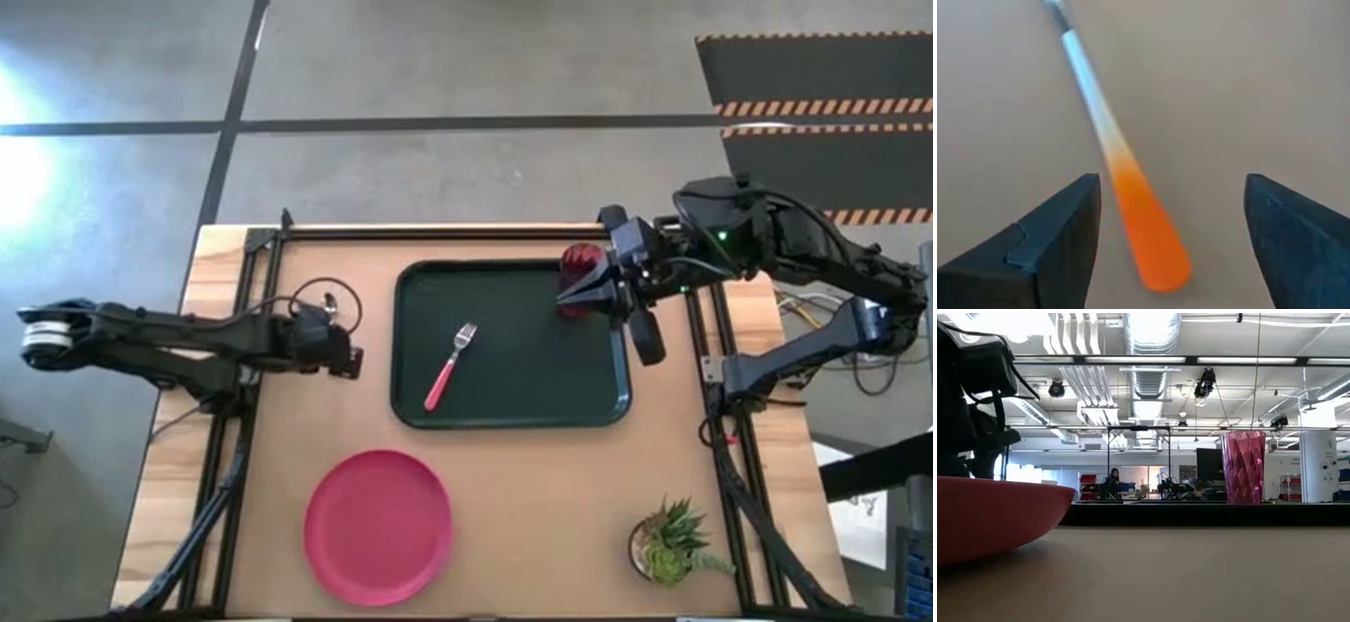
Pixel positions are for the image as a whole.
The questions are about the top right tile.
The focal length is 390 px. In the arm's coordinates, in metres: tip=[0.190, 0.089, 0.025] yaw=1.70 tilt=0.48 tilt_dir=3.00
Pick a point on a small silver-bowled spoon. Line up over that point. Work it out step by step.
Small silver-bowled spoon: at (1092, 114)
Where the gripper would land: (1155, 185)
Gap right in the image ≈ -0.023 m
Gap up in the image ≈ 0.025 m
Image right, in the arm's axes = (cos(yaw), sin(yaw)) = (cos(1.70), sin(1.70)) = (-0.129, 0.992)
Image up, in the arm's axes = (-sin(yaw), cos(yaw)) = (-0.992, -0.129)
Move = gap right × image right + gap up × image up = -0.023 × (-0.129, 0.992) + 0.025 × (-0.992, -0.129) = (-0.022, -0.026) m
Goal = tip + move = (0.190, 0.089) + (-0.022, -0.026) = (0.168, 0.063) m
Distance to move = √((-0.022)² + (-0.026)²) = 0.034 m
Already lined up (within 0.02 m)? 0.034 ≥ 0.02, so no
